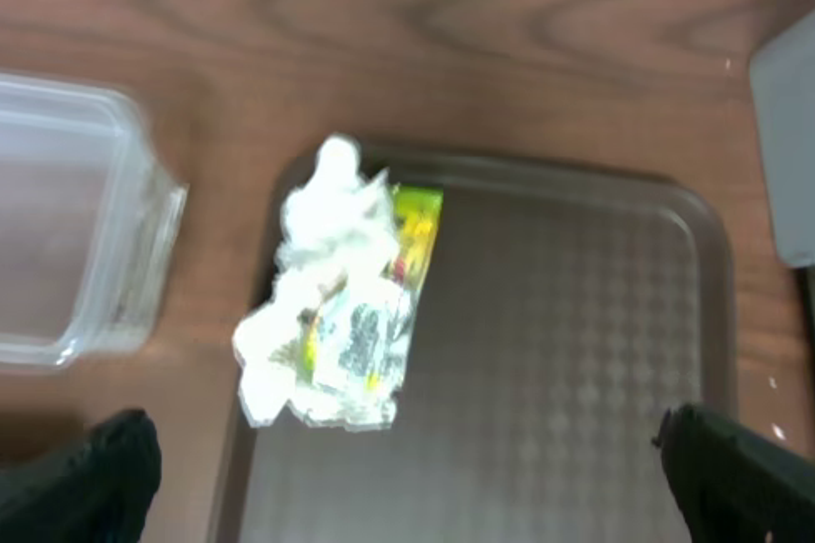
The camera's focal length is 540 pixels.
Lateral offset direction of the brown serving tray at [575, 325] relative to the TCP: left or right?
right

find the forward offset of the brown serving tray from the fingertips along the gripper's pointing direction
Use millimetres. Number only.
221

